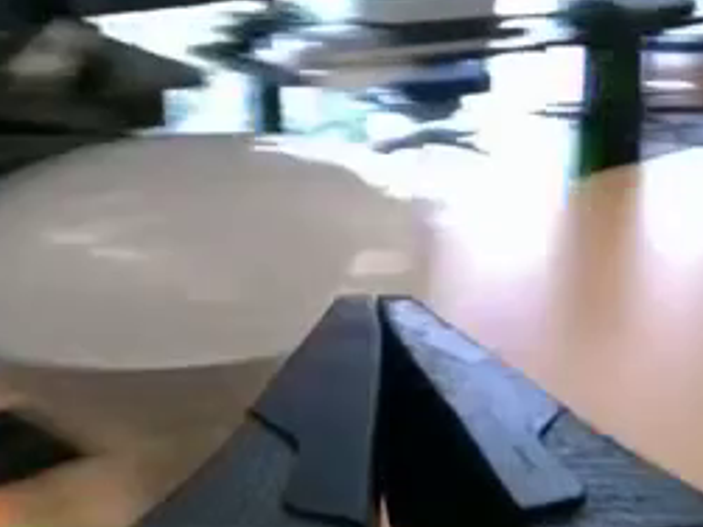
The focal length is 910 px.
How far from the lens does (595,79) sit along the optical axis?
134.2 centimetres

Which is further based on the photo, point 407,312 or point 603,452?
point 407,312

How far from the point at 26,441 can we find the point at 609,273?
595 mm

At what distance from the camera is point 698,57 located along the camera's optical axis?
3.782 metres

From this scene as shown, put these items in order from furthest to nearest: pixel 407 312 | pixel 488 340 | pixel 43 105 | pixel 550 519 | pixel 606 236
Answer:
1. pixel 606 236
2. pixel 488 340
3. pixel 43 105
4. pixel 407 312
5. pixel 550 519

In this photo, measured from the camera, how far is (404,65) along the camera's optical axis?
228.0 centimetres

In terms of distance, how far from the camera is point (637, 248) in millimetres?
1024

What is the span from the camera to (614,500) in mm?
63

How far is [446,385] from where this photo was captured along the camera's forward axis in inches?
3.18

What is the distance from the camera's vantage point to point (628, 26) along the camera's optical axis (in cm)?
133.4

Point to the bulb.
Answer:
(152, 245)

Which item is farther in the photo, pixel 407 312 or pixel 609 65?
pixel 609 65

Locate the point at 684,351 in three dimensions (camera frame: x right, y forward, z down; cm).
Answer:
(28.0, 80.2, 7.3)

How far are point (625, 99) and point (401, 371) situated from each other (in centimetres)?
135.5

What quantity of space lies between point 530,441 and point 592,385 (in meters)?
0.707

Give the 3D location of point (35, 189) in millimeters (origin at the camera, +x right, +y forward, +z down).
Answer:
(-78, 220, -18)

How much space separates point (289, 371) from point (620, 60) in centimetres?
135.4

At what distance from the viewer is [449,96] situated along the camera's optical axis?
3454 millimetres
